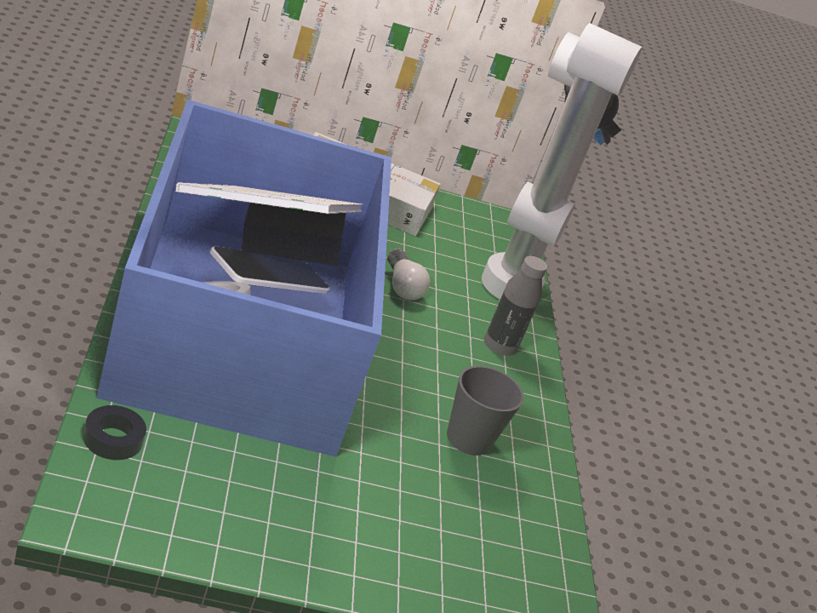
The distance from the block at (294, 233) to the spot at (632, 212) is 2.61 m.
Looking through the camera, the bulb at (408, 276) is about 1.62 m away.
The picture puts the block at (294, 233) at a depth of 1.45 m.
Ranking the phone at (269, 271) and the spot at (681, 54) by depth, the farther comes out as the spot at (681, 54).
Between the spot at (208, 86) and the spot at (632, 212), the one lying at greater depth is the spot at (632, 212).
